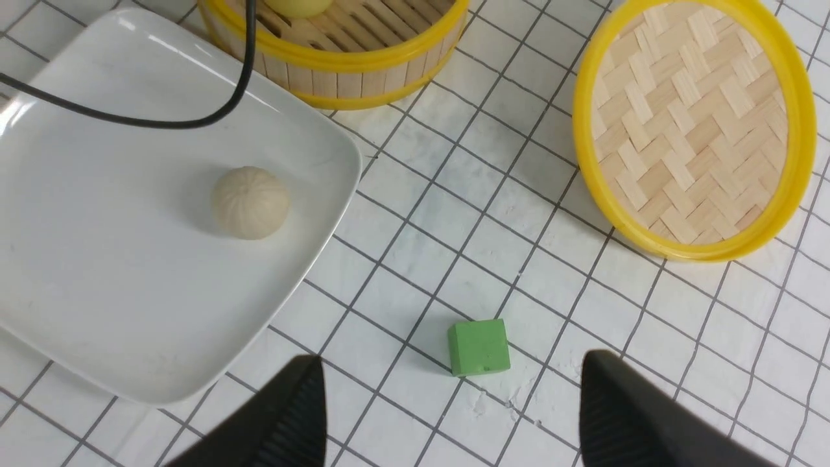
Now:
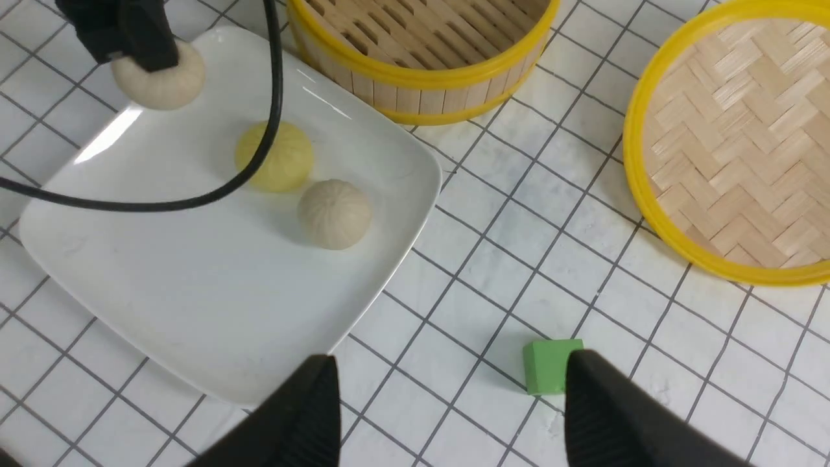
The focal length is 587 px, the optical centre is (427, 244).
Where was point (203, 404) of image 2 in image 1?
[115, 406]
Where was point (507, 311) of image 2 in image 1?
[431, 295]
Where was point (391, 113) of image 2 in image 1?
[308, 97]
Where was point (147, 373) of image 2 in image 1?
[52, 378]
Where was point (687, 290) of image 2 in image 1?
[604, 267]
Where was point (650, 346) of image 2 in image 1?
[569, 323]
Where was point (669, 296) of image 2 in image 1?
[586, 273]
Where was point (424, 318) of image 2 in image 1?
[348, 305]
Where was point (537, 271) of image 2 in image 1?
[460, 254]
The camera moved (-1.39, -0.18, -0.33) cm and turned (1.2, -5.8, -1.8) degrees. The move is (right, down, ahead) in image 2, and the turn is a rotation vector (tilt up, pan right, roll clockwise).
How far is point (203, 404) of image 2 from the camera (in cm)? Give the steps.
Match in image 1: (115, 406)
Lens distortion: small
With the camera's turn undone = (115, 406) rotated by (-1.2, 5.8, 1.8) degrees = (181, 403)
Parallax in x = 181 − 203 = -22 px
Pixels from centre = 181 − 427 = -246 px
Depth = (focal length × move right − pixels from centre × move ahead) ÷ parallax = (587 × (-1.39) − (-246) × (-0.33)) ÷ (-22) = (-815.93 − 81.18) ÷ (-22) = -897.11 ÷ (-22) = 40.8 cm
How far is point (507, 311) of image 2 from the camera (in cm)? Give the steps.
Match in image 1: (431, 295)
Lens distortion: small
With the camera's turn undone = (431, 295) rotated by (-1.2, 5.8, 1.8) degrees = (489, 309)
Parallax in x = 489 − 507 = -18 px
Pixels from centre = 489 − 427 = 62 px
Depth = (focal length × move right − pixels from centre × move ahead) ÷ parallax = (587 × (-1.39) − 62 × (-0.33)) ÷ (-18) = (-815.93 − (-20.46)) ÷ (-18) = -795.47 ÷ (-18) = 44.2 cm
